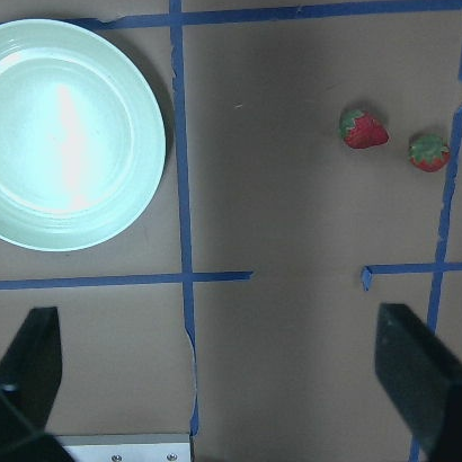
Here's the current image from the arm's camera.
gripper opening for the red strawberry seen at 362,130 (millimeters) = 35
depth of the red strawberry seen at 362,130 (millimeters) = 427
